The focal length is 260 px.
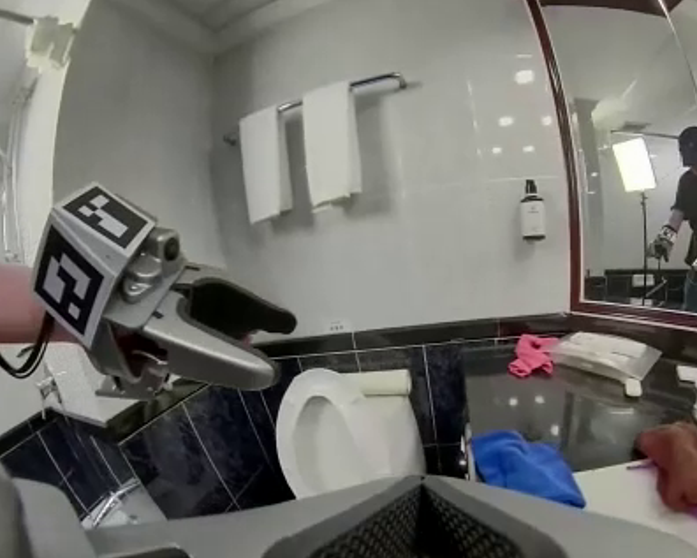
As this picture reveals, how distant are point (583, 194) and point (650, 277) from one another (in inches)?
11.57

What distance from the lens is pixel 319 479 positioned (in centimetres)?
68.0

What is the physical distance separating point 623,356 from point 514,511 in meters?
0.610

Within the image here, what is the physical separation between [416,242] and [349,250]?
8.15 inches

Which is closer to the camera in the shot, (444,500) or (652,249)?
(444,500)

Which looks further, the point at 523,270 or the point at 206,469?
the point at 206,469

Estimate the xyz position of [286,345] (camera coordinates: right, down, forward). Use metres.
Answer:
(-0.233, 0.235, 0.969)

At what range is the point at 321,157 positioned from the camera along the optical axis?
0.757 m

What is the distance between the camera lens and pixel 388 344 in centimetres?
82.4

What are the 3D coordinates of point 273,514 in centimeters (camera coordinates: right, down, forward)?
(-2.8, 7.0, 6.4)

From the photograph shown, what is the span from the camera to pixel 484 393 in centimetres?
47.1

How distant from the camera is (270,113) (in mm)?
812

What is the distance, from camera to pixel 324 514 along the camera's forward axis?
0.209 ft

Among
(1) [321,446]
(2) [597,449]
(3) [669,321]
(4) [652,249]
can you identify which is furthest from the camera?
(1) [321,446]

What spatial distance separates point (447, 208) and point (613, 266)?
0.493 meters

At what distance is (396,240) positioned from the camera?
2.579 feet

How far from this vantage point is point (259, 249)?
3.165 feet

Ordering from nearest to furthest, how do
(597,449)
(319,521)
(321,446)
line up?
(319,521) → (597,449) → (321,446)

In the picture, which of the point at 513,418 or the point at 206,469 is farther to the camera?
the point at 206,469

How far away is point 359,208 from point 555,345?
67.6cm

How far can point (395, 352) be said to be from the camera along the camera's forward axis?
0.819m

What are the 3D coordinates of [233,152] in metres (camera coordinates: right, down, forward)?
(-0.427, -0.463, 0.974)

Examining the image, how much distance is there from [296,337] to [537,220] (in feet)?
2.764
